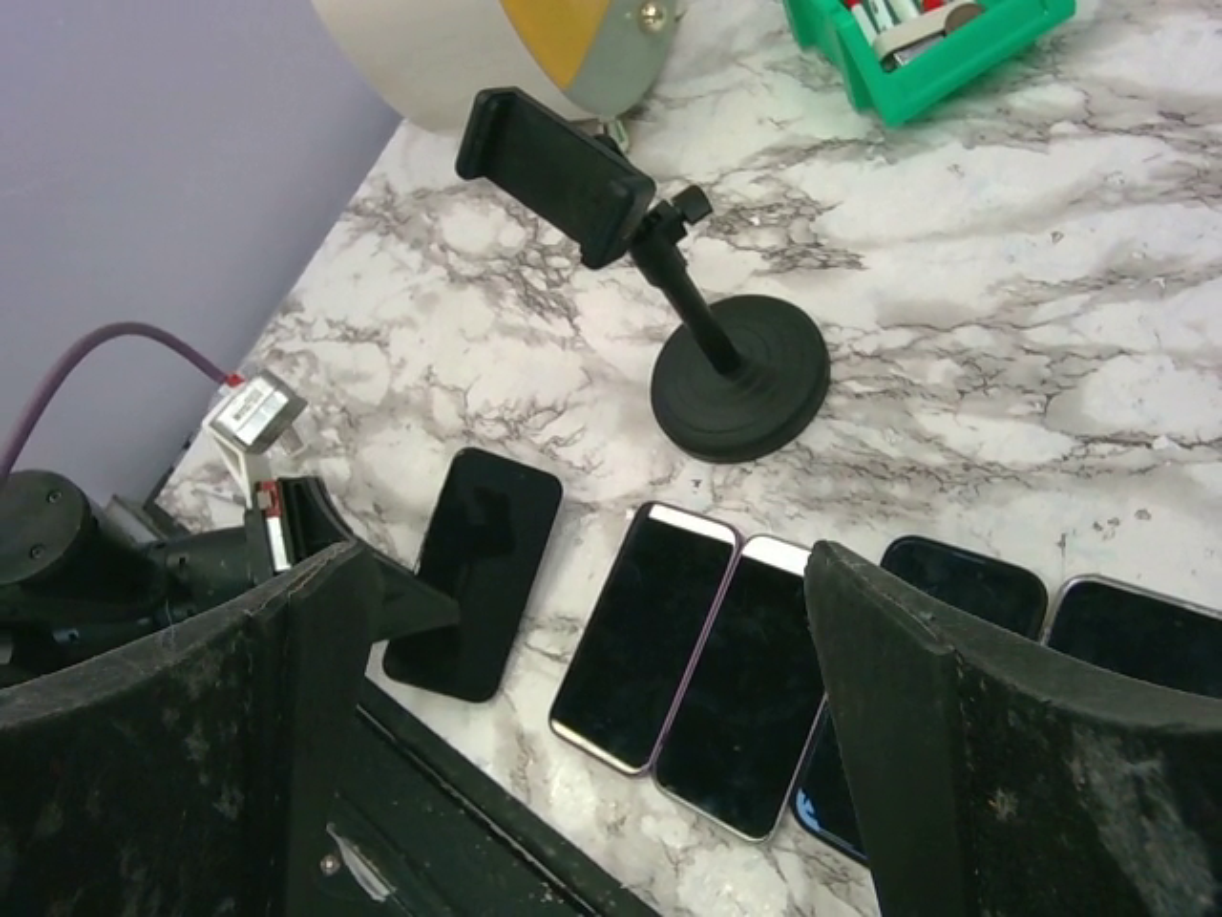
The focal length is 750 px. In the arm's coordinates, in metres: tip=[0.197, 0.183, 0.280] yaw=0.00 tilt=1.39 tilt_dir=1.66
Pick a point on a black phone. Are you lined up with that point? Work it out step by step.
Black phone: pixel (499, 505)
Spot straight below the gripper: (848, 739)
Offset right in the image ≈ -0.191 m
Offset up in the image ≈ 0.152 m
Image right, in the arm's axes = (cos(yaw), sin(yaw)) = (cos(0.00), sin(0.00)) = (1.000, 0.000)
Image up, in the arm's axes = (-sin(yaw), cos(yaw)) = (0.000, 1.000)
Move = offset right * image right + offset up * image up = -0.191 * (1.000, 0.000) + 0.152 * (0.000, 1.000) = (-0.191, 0.152) m
Goal = tip + move = (0.197, 0.183) + (-0.191, 0.152) = (0.006, 0.335) m
Length of the move = sqrt((-0.191)^2 + 0.152^2) = 0.244 m
Lined up (within 0.02 m)? 0.244 >= 0.02, so no
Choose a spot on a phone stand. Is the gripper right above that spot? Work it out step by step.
Phone stand: pixel (745, 371)
Spot straight below the gripper: (848, 739)
Offset right in the image ≈ -0.024 m
Offset up in the image ≈ 0.206 m
Image right, in the arm's axes = (cos(yaw), sin(yaw)) = (cos(0.00), sin(0.00)) = (1.000, 0.000)
Image up, in the arm's axes = (-sin(yaw), cos(yaw)) = (0.000, 1.000)
Move = offset right * image right + offset up * image up = -0.024 * (1.000, 0.000) + 0.206 * (0.000, 1.000) = (-0.024, 0.206) m
Goal = tip + move = (0.197, 0.183) + (-0.024, 0.206) = (0.173, 0.389) m
Length of the move = sqrt((-0.024)^2 + 0.206^2) = 0.207 m
Lined up (within 0.02 m)? 0.207 >= 0.02, so no
